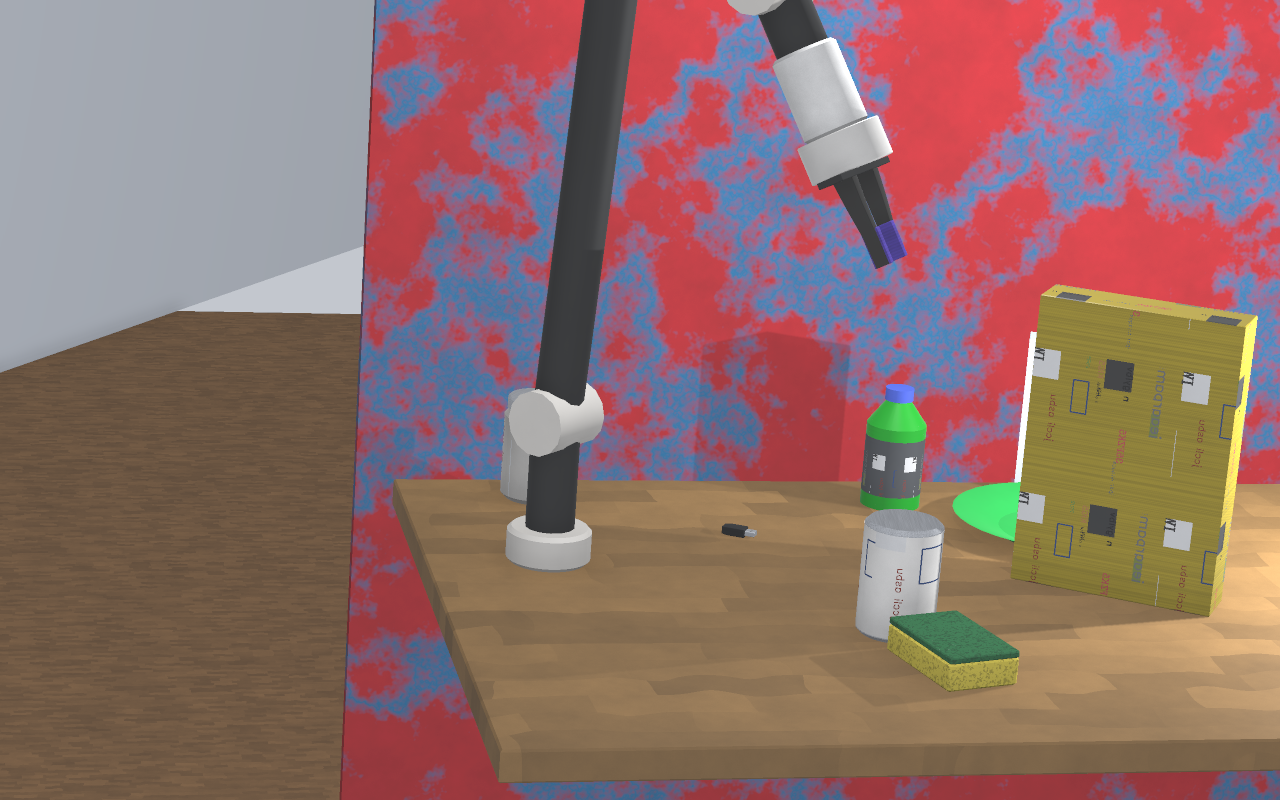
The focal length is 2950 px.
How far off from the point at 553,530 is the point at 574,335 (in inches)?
7.77

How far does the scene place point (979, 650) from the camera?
2.632m

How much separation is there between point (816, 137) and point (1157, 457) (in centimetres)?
52.4

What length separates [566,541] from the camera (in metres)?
2.849

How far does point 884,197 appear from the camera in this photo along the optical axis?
2615 millimetres

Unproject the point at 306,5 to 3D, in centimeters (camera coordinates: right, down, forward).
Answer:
(-86.8, -102.7, 767.2)

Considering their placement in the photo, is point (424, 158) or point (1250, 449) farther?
point (1250, 449)

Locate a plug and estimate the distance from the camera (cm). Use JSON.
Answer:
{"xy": [738, 530], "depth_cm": 299.9}

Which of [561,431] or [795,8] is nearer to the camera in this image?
[795,8]

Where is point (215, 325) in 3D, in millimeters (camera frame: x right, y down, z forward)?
(-1042, -183, 7235)

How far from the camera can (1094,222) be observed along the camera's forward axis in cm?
346.3

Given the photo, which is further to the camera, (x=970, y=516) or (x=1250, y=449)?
(x=1250, y=449)

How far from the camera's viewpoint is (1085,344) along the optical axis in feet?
9.346

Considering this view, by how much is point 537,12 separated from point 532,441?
63.6cm

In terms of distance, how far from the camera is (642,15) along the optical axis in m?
3.287

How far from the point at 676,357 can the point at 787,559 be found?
518 millimetres

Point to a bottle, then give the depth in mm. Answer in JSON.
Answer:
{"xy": [894, 452], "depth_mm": 3102}

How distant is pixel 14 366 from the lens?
6.746 m

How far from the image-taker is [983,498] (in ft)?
10.302
